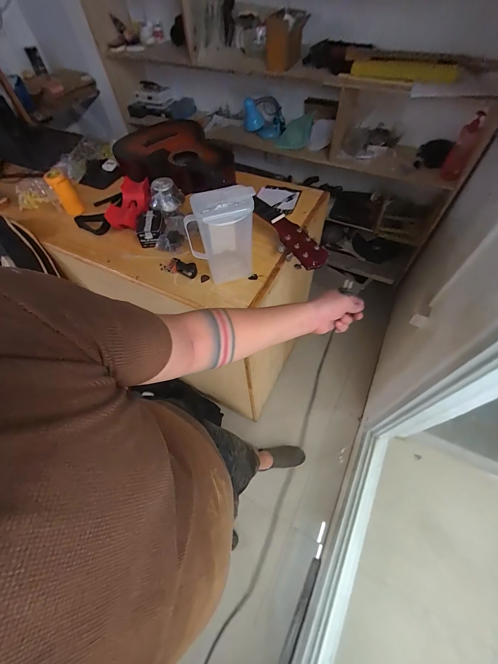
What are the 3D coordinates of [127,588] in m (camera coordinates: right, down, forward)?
(-0.097, 0.204, 0.220)

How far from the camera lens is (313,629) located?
101.7cm

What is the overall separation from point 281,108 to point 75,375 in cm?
187.6

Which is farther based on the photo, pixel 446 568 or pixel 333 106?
pixel 333 106

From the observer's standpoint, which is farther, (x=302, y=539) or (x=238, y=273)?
(x=302, y=539)

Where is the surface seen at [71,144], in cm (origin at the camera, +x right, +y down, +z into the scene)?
(-81.9, -86.4, 127.4)

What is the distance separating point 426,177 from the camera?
56.61 inches

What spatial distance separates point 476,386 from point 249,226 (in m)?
0.709

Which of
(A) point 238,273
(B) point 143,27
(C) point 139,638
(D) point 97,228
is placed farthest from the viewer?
(B) point 143,27

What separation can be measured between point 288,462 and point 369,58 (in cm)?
185.2

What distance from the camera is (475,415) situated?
4.474 feet

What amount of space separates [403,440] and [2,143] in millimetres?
2084

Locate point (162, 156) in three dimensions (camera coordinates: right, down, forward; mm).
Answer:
(-325, -662, 1042)

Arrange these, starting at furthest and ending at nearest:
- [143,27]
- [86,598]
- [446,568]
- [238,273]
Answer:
1. [143,27]
2. [446,568]
3. [238,273]
4. [86,598]

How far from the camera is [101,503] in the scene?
19.8 cm

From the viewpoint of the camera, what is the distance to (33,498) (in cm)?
16.5

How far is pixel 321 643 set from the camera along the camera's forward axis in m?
0.985

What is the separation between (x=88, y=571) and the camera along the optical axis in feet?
0.620

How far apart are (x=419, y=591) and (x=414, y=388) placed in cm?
91.6

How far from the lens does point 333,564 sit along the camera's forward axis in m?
1.118

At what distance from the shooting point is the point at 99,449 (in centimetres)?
20.4

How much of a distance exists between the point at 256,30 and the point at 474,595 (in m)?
2.569

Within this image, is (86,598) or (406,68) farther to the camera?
(406,68)
